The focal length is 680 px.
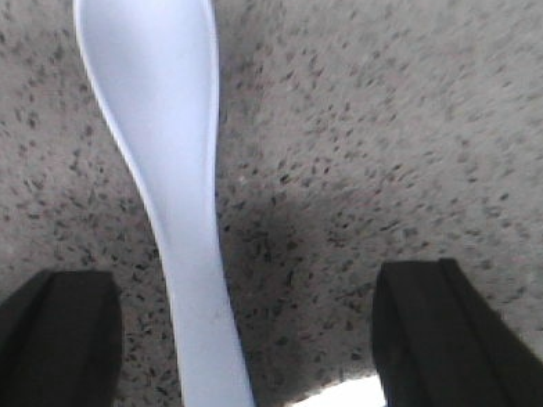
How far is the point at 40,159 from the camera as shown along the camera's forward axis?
0.625 ft

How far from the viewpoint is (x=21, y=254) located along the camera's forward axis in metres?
0.187

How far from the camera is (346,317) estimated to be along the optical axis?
19.5 cm

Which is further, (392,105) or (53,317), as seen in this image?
(392,105)

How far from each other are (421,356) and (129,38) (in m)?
0.123

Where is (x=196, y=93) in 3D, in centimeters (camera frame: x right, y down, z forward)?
(-2.0, -2.9, 18.2)

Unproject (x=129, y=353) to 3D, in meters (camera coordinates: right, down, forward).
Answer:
(-0.038, 0.040, 0.186)

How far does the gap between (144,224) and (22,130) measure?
44mm

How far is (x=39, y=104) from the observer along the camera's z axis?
0.630 ft

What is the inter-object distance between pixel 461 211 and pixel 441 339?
0.372 ft

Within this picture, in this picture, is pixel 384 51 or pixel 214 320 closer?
pixel 214 320

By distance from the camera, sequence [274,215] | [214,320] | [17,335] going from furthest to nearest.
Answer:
[274,215]
[214,320]
[17,335]

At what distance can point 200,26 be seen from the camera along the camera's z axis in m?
0.183

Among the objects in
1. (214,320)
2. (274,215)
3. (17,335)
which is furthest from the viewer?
(274,215)

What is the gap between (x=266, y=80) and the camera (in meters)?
0.200

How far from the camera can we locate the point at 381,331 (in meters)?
0.109

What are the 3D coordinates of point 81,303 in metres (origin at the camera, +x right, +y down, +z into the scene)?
(-0.027, 0.014, 0.099)

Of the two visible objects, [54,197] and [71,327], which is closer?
[71,327]

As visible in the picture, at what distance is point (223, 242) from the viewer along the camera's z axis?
19.3cm

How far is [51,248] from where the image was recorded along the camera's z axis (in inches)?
7.40

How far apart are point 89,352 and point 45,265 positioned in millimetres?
103

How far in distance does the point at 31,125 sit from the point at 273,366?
95 millimetres

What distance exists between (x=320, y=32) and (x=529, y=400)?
0.142 metres
